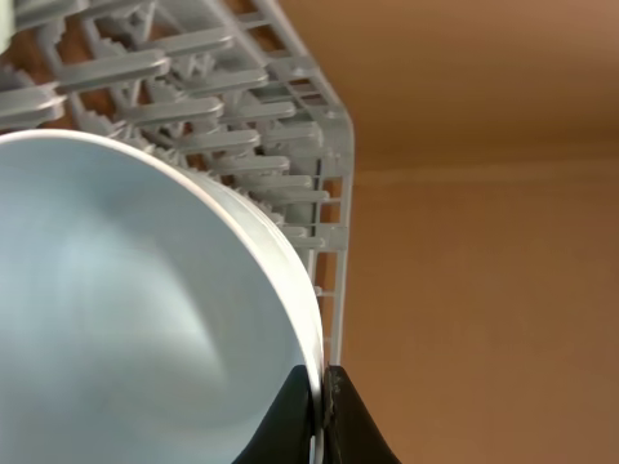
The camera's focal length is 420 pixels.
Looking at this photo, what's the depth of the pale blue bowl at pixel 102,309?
14.1 cm
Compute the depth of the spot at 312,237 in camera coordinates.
50.9 cm
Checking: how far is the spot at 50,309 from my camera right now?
13.5 cm
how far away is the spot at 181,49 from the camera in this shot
29.9 cm
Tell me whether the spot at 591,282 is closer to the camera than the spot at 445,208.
yep
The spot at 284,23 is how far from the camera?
35.6 cm
